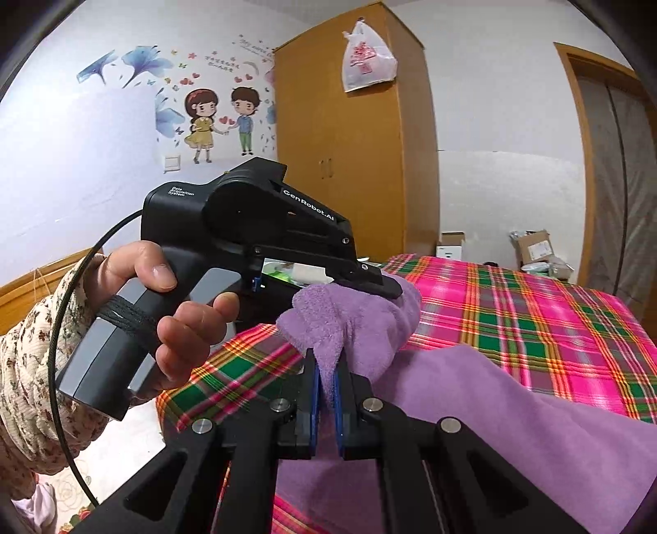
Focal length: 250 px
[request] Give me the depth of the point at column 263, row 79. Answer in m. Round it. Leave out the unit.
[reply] 1.17
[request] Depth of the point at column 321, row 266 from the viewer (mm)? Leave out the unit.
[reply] 159
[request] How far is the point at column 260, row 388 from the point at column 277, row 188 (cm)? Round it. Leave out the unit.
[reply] 22
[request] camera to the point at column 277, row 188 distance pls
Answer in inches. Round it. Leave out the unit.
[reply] 5
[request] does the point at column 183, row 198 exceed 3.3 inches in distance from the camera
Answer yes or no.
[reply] Yes
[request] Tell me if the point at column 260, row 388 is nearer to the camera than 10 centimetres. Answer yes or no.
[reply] No
